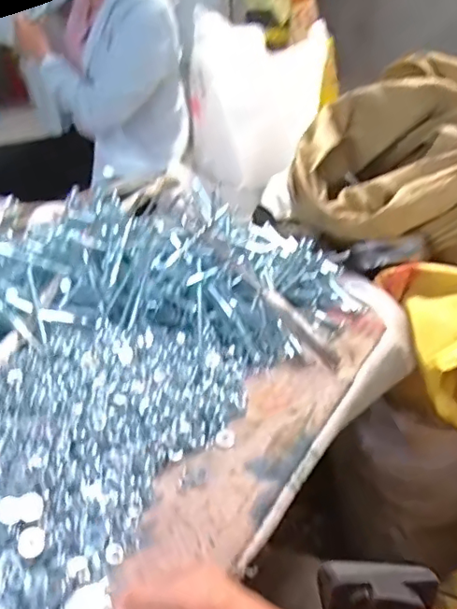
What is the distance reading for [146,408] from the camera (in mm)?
521

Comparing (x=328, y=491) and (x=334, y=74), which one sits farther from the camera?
(x=334, y=74)

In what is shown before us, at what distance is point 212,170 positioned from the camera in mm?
1445

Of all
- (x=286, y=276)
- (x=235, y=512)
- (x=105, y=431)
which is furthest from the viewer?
(x=286, y=276)

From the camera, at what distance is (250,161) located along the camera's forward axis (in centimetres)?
135.5

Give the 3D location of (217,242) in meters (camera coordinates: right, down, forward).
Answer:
(-0.013, -0.075, 0.647)

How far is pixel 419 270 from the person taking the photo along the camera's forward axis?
66.2 cm

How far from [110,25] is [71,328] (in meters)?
0.89

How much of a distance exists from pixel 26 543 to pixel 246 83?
1153mm

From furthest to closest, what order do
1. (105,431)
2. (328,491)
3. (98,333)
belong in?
(328,491) → (98,333) → (105,431)

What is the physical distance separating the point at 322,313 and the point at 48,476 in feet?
1.15

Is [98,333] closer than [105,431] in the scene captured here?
No

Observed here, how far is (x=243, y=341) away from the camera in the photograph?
60.8 cm

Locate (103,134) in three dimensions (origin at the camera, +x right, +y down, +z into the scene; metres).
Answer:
(-0.304, -0.413, 1.312)

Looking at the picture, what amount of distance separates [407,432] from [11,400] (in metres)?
0.56

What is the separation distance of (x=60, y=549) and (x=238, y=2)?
2.48 meters

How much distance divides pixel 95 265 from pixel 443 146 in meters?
0.50

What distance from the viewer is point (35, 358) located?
22.20 inches

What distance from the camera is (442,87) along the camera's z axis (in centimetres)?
76.8

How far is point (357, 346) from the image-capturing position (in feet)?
1.94

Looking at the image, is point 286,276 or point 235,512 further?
point 286,276

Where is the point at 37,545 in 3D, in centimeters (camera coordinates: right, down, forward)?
(-14.9, 18.8, 41.5)

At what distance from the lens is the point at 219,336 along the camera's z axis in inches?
24.42
